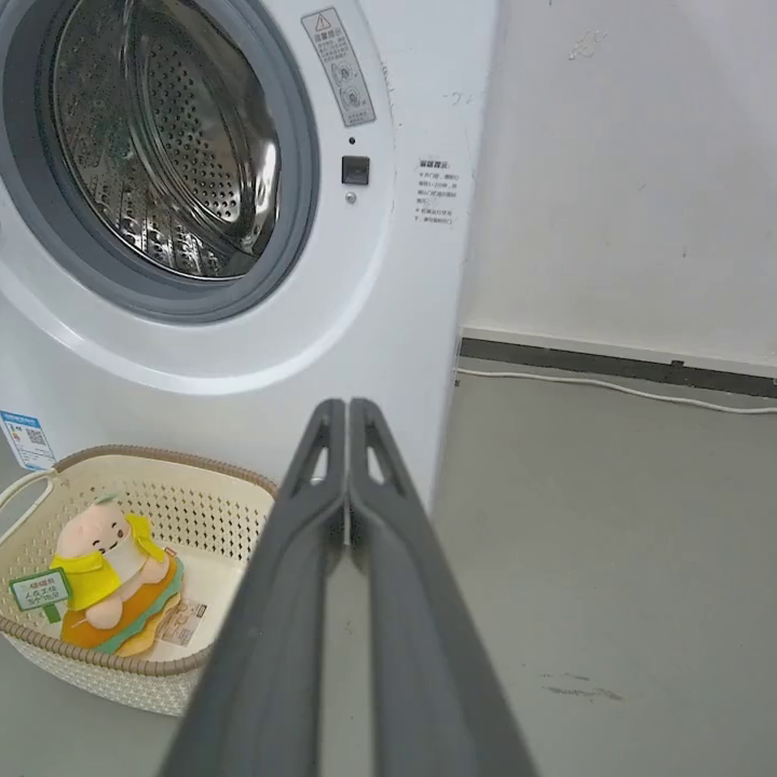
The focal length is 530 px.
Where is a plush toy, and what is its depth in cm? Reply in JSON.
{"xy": [123, 573], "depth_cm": 54.8}
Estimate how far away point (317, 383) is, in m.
0.53
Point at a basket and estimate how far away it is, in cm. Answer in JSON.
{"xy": [204, 500], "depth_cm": 64.7}
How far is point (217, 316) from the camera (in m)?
0.55
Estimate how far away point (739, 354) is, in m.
0.92
